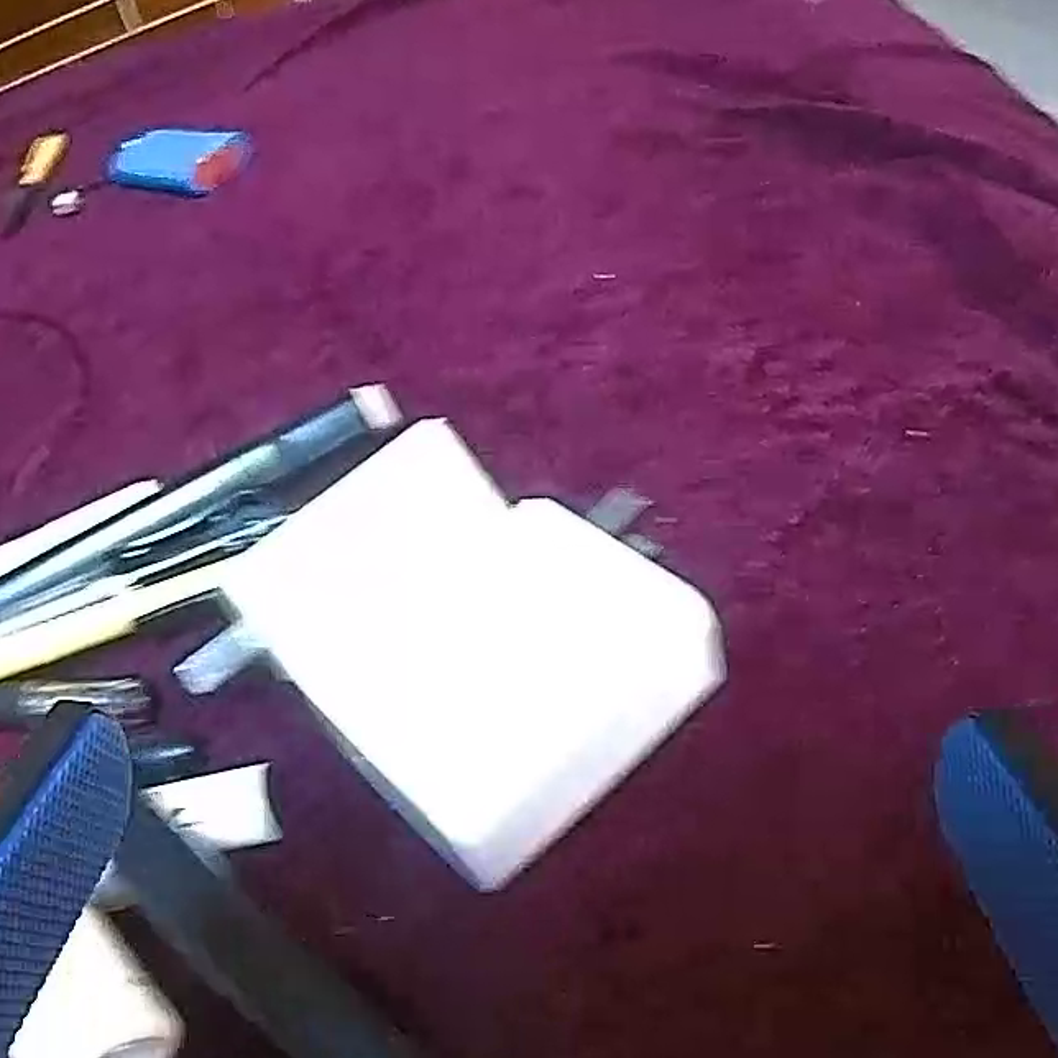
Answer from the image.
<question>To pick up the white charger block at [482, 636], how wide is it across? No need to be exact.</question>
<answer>3 inches</answer>
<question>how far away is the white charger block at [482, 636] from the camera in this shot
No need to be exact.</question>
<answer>7 inches</answer>
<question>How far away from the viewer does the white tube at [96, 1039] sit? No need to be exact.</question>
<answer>5 inches</answer>
